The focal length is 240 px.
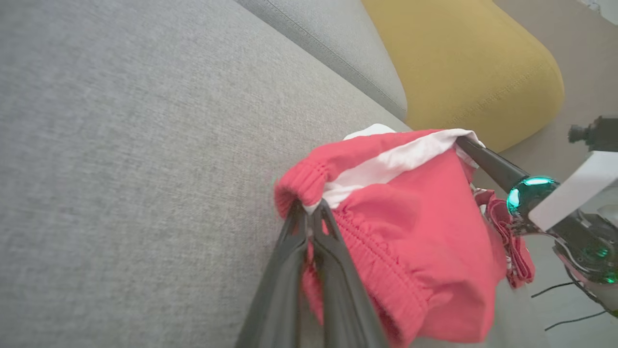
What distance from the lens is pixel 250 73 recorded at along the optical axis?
0.18 meters

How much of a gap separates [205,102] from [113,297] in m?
0.10

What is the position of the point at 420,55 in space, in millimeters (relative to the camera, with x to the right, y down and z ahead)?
(372, -433, 776)

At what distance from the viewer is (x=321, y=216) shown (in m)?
0.09

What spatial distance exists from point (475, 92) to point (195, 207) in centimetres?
75.5

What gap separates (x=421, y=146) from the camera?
217mm

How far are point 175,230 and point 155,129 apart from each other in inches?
1.96

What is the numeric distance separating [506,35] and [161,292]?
0.89 metres

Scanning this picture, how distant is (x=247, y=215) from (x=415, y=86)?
812 mm

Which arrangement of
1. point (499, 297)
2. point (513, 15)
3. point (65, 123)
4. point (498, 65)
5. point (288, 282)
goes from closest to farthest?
1. point (288, 282)
2. point (65, 123)
3. point (499, 297)
4. point (498, 65)
5. point (513, 15)

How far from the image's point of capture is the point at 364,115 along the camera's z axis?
0.29 m

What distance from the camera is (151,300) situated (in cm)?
8.1

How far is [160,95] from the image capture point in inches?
4.67

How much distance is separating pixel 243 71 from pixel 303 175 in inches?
4.71

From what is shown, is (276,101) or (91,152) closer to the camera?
(91,152)

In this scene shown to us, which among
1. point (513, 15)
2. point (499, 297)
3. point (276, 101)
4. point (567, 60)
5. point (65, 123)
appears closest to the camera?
point (65, 123)

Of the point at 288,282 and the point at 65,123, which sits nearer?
the point at 288,282

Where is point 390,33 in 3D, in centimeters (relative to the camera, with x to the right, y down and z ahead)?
(32.0, -59.8, 91.4)

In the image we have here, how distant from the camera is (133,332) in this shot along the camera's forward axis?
74 mm

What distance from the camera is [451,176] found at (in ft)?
0.74

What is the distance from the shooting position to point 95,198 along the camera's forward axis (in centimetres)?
8.3

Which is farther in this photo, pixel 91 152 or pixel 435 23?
pixel 435 23

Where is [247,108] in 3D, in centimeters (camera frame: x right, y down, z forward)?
(-4.0, -5.0, 15.5)
